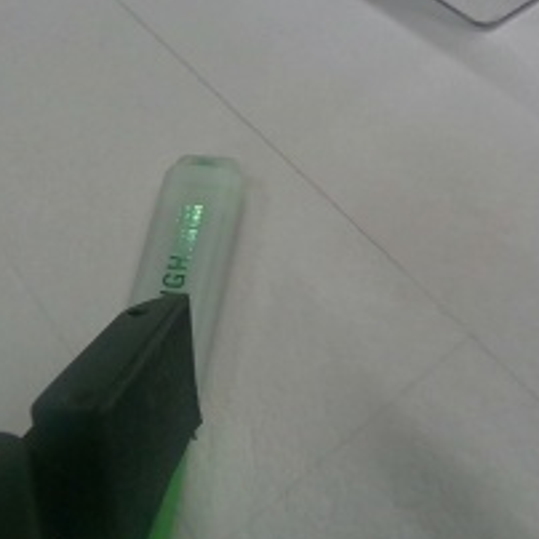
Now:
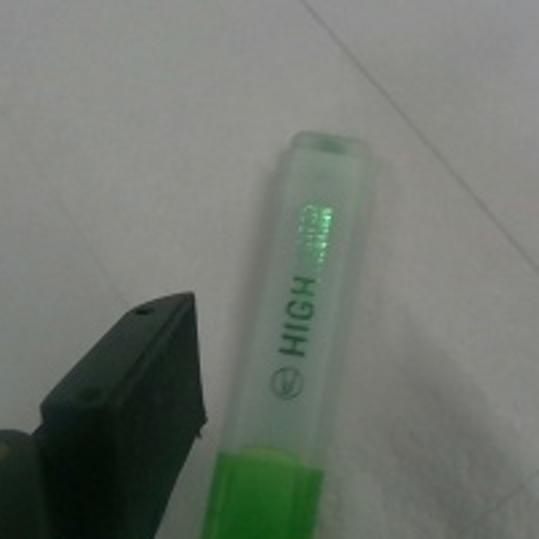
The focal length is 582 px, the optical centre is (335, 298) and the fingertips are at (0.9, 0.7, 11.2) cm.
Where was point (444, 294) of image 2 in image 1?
[305, 274]
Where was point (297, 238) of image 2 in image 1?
[173, 228]
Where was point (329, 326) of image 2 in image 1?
[200, 295]
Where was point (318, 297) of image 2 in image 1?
[190, 270]
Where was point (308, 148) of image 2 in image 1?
[186, 164]
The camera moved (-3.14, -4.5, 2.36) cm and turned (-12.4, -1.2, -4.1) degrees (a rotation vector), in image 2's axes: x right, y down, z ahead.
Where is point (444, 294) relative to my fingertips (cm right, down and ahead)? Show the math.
In image 1: (305, 274)
Lens distortion: small
Corrected for the turn = (305, 274) rotated by (12.4, 1.2, 4.1) degrees = (323, 143)
Shift in y = 143 − 294 = -151 px
Pixels from centre = 143 − 298 = -155 px
Depth = (focal length × move down − pixels from centre × move ahead) / shift = (582 × (-4.5) − (-155) × 2.36) / (-151) = (-2619 − (-365.8)) / (-151) = -2253.2 / (-151) = 14.9 cm
Right of the camera = (x − centre x) × depth / focal length = (444 − 335) × 14.9 / 582 = 2.8 cm
Down from the camera = (y − centre y) × depth / focal length = (294 − 298) × 14.9 / 582 = -0.1 cm
Offset = (right, down, depth) − fingertips = (2.8, -0.1, 14.9) − (0.9, 0.7, 11.2) = (1.9, -0.8, 3.7) cm
Would the fingertips close on that exact spot? no
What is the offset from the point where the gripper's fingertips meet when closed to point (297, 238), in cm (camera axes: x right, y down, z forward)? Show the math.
In image 1: (173, 228)
Lens distortion: small
Corrected for the turn = (173, 228) rotated by (12.4, 1.2, 4.1) degrees = (188, 84)
Shift in y = 84 − 238 = -154 px
Pixels from centre = 84 − 298 = -214 px
Depth = (focal length × move down − pixels from centre × move ahead) / shift = (582 × (-4.5) − (-214) × 2.36) / (-154) = (-2619 − (-505.04)) / (-154) = -2113.96 / (-154) = 13.7 cm
Right of the camera = (x − centre x) × depth / focal length = (297 − 335) × 13.7 / 582 = -0.9 cm
Down from the camera = (y − centre y) × depth / focal length = (238 − 298) × 13.7 / 582 = -1.4 cm
Offset = (right, down, depth) − fingertips = (-0.9, -1.4, 13.7) − (0.9, 0.7, 11.2) = (-1.8, -2.1, 2.5) cm
Would the fingertips close on that exact spot? no
